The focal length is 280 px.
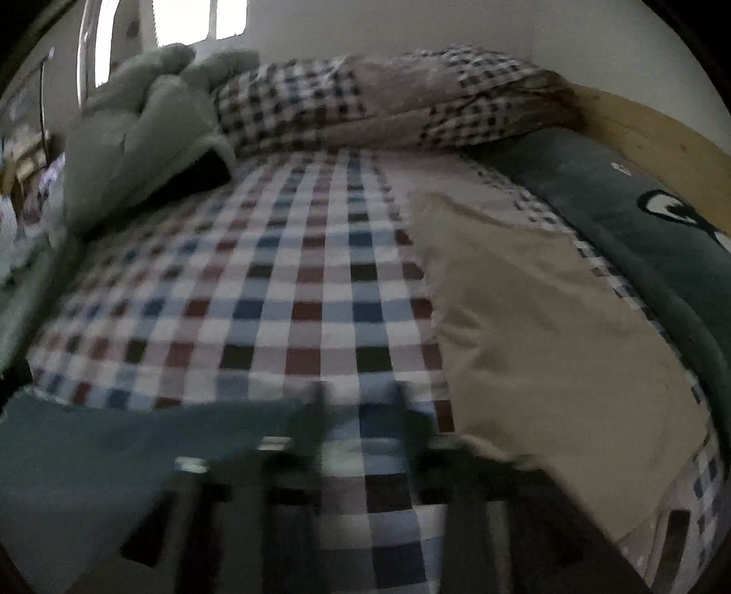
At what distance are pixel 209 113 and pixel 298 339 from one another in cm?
56.3

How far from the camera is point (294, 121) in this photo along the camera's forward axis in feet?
1.630

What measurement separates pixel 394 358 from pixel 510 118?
702mm

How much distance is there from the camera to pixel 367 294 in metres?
0.241

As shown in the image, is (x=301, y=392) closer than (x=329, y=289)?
Yes

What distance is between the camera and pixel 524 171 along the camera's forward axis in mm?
552

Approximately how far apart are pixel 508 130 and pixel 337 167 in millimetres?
476

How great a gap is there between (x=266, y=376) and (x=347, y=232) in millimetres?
184

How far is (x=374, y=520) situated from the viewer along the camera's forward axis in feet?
0.356

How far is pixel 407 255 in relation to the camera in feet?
0.912

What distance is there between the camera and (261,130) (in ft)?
1.656

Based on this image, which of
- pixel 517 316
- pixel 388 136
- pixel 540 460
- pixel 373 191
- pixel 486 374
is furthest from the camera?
pixel 388 136

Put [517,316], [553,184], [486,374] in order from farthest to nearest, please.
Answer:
[553,184] > [517,316] > [486,374]

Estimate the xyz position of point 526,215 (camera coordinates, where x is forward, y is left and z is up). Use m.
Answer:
(0.418, -0.279, 0.146)

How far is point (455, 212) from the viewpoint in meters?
0.271

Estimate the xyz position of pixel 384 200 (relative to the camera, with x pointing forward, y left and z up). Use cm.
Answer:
(36.7, -2.7, 13.0)

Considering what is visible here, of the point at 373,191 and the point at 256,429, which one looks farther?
the point at 373,191

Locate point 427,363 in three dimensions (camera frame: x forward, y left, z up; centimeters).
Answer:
(19.3, -4.4, -4.7)

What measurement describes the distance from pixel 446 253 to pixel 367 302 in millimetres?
78

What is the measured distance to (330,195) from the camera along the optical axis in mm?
377

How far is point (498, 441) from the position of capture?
0.136 metres

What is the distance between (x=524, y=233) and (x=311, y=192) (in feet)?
0.961
